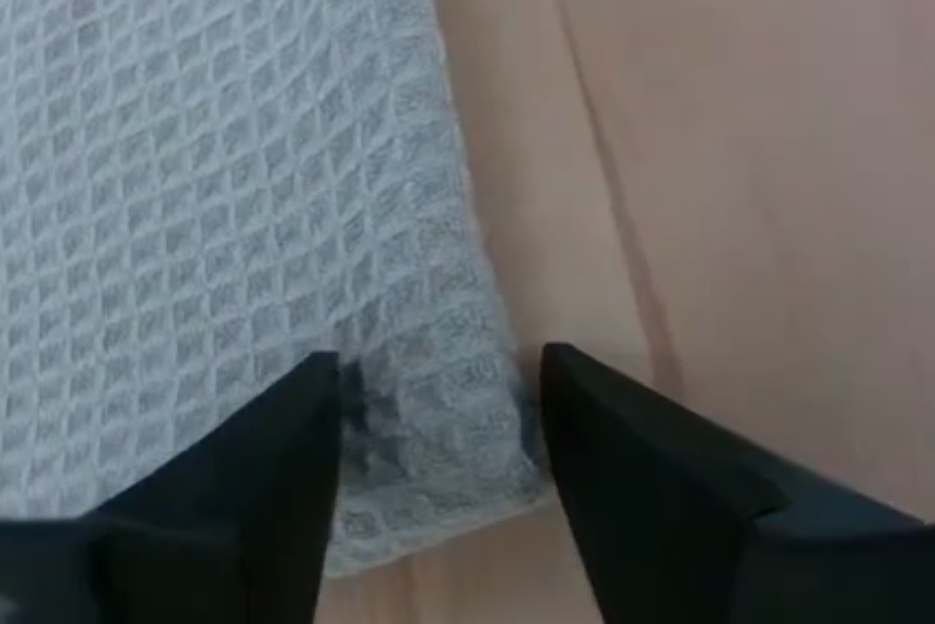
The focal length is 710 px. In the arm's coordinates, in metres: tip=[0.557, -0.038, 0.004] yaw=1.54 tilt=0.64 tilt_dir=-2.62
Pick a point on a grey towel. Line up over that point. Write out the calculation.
Grey towel: at (93, 187)
Spot straight below the gripper: (435, 380)
Error right in the picture ≈ -0.068 m
Error up in the picture ≈ 0.038 m
Picture right, in the arm's axes = (cos(yaw), sin(yaw)) = (cos(1.54), sin(1.54)) = (0.031, 1.000)
Picture up, in the arm's axes = (-sin(yaw), cos(yaw)) = (-1.000, 0.031)
Move = error right × picture right + error up × picture up = -0.068 × (0.031, 1.000) + 0.038 × (-1.000, 0.031) = (-0.040, -0.067) m
Target = tip + move = (0.557, -0.038) + (-0.040, -0.067) = (0.517, -0.105) m
Distance to move = √((-0.040)² + (-0.067)²) = 0.078 m
Already lined up (within 0.02 m)? 0.078 ≥ 0.02, so no
